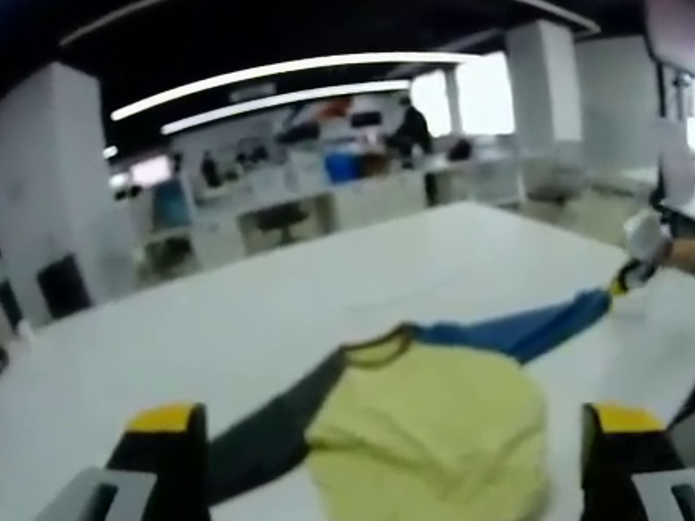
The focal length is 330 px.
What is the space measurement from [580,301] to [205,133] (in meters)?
7.329

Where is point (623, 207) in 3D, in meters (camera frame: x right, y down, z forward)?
(3.638, -0.762, 3.204)

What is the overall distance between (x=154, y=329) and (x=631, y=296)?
1.180m

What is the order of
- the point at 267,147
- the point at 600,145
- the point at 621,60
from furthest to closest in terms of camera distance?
the point at 267,147 > the point at 600,145 > the point at 621,60

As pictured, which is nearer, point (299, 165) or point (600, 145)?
point (299, 165)

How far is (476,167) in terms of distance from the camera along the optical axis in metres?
2.659

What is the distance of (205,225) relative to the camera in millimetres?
2331

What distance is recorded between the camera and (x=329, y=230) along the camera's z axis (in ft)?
10.008

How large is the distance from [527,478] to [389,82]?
24.626ft

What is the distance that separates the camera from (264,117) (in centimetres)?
646.8

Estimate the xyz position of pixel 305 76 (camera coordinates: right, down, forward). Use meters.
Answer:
(-0.953, -3.743, 5.945)

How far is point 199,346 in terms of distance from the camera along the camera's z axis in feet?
2.230

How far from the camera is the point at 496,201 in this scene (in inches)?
96.17

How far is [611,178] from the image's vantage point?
3851mm

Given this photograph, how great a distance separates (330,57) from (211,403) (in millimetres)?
5560

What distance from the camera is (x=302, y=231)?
3759mm

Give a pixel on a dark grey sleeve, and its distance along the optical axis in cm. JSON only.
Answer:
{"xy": [265, 433], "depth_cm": 41.3}

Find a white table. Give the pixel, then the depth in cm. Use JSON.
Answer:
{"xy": [271, 326], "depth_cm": 70.8}

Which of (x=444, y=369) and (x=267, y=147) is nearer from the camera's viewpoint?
(x=444, y=369)

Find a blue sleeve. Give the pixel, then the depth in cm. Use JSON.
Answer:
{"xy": [541, 326], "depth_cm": 50.5}
